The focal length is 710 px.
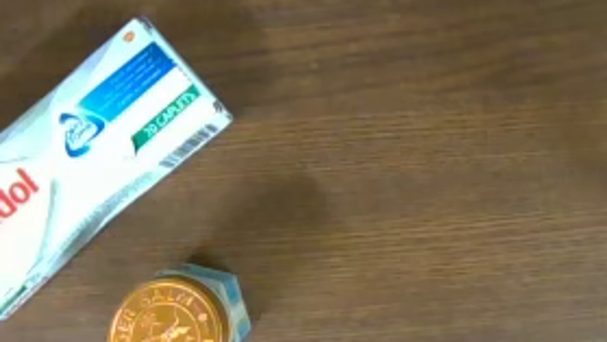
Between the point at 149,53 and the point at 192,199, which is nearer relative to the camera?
the point at 149,53

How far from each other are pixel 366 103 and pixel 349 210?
4.5cm

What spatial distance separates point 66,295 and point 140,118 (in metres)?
0.09

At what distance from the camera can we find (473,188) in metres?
0.29

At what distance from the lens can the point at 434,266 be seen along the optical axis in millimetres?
289

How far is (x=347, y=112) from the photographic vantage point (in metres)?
0.30

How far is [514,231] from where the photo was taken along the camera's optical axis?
286 millimetres

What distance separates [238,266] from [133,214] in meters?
0.05

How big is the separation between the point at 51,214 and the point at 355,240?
0.377ft

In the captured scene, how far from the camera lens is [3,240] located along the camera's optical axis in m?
0.27

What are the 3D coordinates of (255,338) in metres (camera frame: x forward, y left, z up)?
(0.294, 0.018, -0.068)

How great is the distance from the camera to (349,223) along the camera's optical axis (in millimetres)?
293

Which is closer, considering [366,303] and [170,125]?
[170,125]

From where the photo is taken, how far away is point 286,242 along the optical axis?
295 mm

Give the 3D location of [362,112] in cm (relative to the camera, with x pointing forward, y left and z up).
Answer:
(29.6, -2.5, 2.5)

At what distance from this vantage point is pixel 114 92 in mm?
269

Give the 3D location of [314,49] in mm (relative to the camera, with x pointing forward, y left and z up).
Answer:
(299, -5, 52)

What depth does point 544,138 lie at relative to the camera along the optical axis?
287 mm

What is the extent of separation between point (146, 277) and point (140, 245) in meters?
0.01

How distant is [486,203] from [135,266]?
14.6 centimetres
